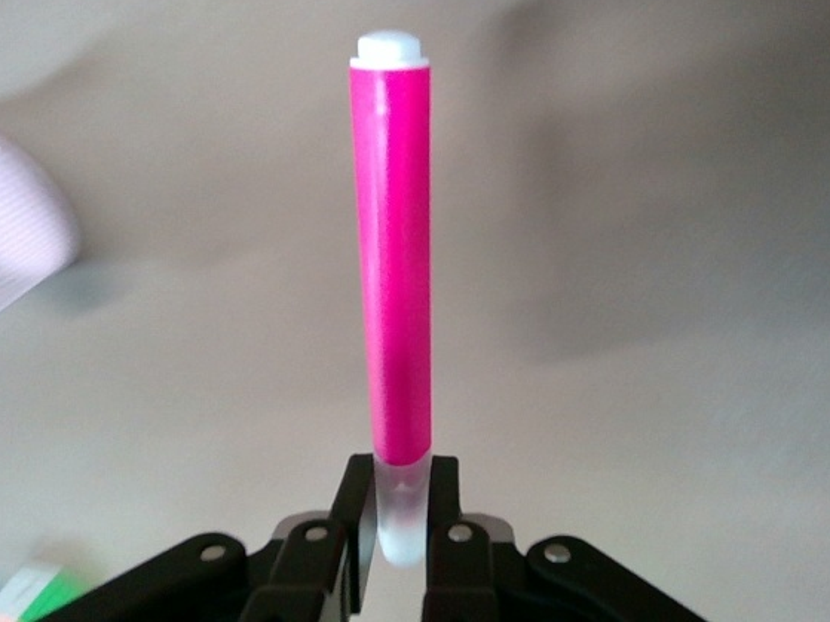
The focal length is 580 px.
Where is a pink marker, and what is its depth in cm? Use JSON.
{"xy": [389, 69], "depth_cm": 10.2}
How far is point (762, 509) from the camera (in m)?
0.25
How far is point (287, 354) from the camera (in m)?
0.27
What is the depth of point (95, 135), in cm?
22.3
